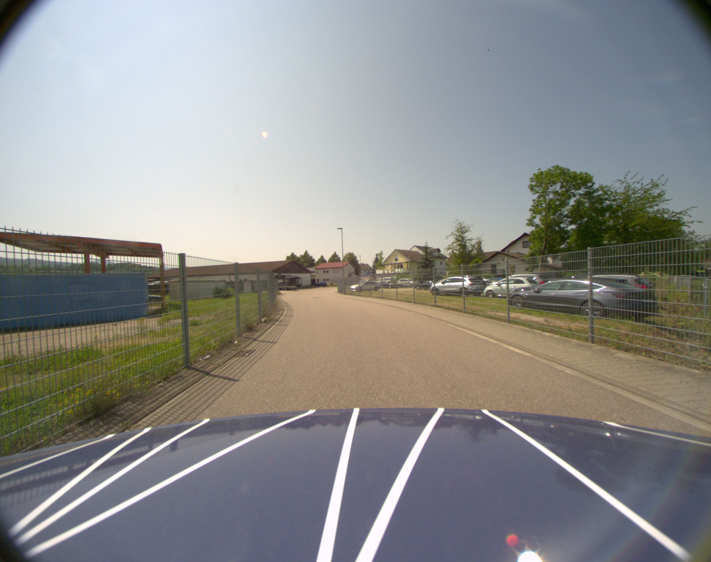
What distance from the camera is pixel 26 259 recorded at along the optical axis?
2.38m

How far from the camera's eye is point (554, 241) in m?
35.2

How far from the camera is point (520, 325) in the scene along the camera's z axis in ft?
27.3

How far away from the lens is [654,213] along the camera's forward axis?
101 ft

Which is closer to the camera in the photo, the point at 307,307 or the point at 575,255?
the point at 307,307

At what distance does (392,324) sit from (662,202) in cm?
3957

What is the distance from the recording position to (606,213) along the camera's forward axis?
1279 inches

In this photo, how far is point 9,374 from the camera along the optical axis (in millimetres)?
5275

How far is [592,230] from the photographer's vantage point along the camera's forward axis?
32613mm

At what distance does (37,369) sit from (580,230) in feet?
150

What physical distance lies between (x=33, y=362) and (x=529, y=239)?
63559mm

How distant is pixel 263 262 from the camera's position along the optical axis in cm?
6295

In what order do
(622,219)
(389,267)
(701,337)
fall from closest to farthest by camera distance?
1. (701,337)
2. (622,219)
3. (389,267)

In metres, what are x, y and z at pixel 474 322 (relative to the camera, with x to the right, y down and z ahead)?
(4.06, 1.35, 8.64)

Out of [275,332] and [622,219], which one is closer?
[275,332]

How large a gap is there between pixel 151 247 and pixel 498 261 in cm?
4987

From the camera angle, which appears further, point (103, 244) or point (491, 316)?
point (103, 244)

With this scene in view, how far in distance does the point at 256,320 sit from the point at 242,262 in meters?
63.4

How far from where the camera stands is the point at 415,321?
386 inches

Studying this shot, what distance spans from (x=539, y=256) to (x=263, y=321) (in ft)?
134

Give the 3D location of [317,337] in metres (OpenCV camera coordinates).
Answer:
(-1.18, 1.61, 7.52)

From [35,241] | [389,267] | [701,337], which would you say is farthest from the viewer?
[389,267]

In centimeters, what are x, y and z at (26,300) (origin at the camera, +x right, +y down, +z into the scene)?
(-1571, 79, 1188)
